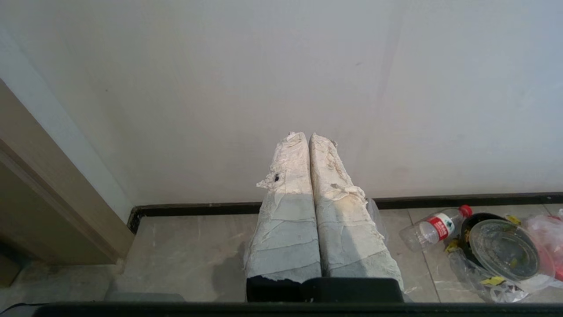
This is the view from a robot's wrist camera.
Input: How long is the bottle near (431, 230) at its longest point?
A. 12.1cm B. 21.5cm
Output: B
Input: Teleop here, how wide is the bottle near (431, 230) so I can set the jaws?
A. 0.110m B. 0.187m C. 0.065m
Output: C
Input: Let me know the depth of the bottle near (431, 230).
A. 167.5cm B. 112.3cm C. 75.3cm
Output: C
